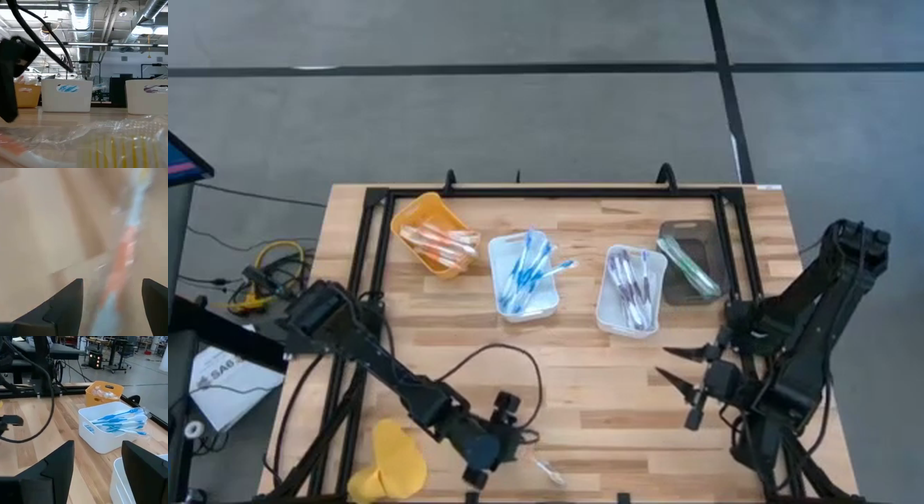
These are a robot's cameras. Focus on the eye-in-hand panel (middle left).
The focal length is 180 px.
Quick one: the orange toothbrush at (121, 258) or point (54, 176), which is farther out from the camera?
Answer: Point (54, 176)
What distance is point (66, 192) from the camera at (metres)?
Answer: Approx. 0.155 metres
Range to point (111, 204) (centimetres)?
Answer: Approx. 14.5 centimetres
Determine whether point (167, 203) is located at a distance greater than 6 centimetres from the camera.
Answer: Yes
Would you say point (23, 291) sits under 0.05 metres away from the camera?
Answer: No
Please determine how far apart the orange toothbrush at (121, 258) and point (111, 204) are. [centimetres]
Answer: Approx. 4.6 centimetres
